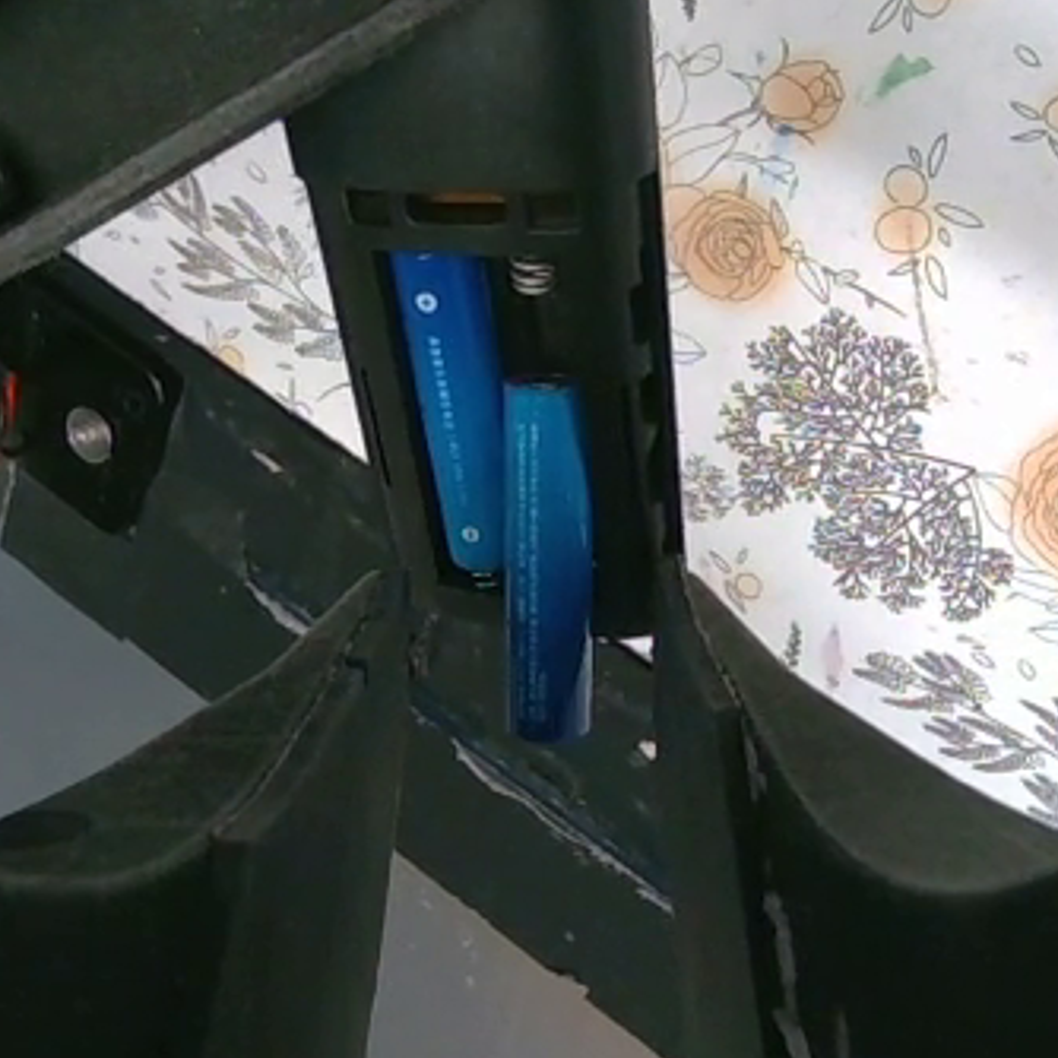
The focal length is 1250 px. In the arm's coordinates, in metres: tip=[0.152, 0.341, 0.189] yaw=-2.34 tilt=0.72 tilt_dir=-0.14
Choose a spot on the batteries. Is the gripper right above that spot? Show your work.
Batteries: at (543, 524)
Spot straight below the gripper: (531, 601)
Error right in the picture: about 0.002 m
Error up in the picture: about 0.012 m
Picture right, in the arm's axes = (cos(yaw), sin(yaw)) = (cos(-2.34), sin(-2.34)) = (-0.696, -0.718)
Picture up, in the arm's axes = (-sin(yaw), cos(yaw)) = (0.718, -0.696)
Move = error right * picture right + error up * picture up = 0.002 * (-0.696, -0.718) + 0.012 * (0.718, -0.696) = (0.007, -0.010) m
New position = tip + move = (0.152, 0.341) + (0.007, -0.010) = (0.159, 0.331) m
Distance to move = sqrt(0.007^2 + (-0.010)^2) = 0.012 m
Lined up (within 0.02 m)? 0.012 < 0.02, so yes
